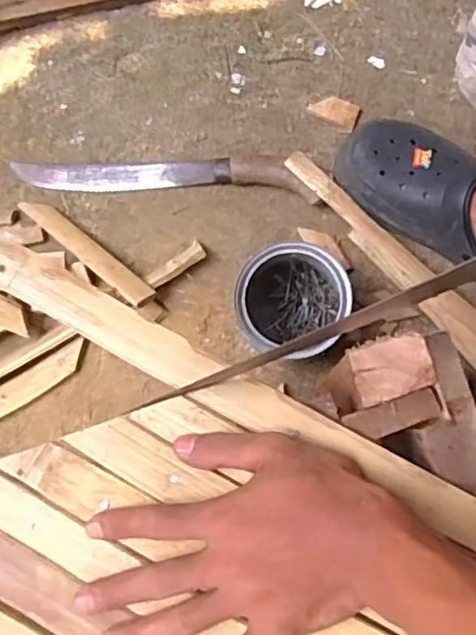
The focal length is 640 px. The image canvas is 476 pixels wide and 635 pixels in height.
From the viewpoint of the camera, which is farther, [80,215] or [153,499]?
[80,215]

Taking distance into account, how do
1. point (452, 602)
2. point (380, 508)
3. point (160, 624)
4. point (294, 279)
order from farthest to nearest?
1. point (294, 279)
2. point (160, 624)
3. point (380, 508)
4. point (452, 602)

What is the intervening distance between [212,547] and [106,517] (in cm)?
6.7

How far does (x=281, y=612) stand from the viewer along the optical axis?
35.7cm

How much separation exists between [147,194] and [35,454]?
386 mm

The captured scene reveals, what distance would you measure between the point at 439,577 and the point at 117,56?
0.68m

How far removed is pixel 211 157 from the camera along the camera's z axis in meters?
0.73

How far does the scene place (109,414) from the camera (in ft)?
2.31

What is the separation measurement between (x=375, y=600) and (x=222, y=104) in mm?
574

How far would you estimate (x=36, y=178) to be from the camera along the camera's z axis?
0.74 metres

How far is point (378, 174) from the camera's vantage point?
639mm

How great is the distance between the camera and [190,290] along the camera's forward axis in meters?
0.71

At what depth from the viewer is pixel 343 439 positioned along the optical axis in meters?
0.40

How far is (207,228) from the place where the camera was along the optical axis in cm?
71.4

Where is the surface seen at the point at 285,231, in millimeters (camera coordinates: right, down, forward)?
(55, -100, 718)

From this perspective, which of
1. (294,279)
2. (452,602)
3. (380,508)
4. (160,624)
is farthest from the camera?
(294,279)

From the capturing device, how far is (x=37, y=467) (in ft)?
1.34

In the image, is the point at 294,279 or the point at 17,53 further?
the point at 17,53

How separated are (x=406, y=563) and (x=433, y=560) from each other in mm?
14

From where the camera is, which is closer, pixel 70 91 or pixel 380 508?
pixel 380 508

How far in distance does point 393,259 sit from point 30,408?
0.41m

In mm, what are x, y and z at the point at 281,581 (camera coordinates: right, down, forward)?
(25, 140, 356)

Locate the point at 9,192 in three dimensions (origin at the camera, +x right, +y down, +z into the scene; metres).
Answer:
(-0.256, -0.144, 0.741)
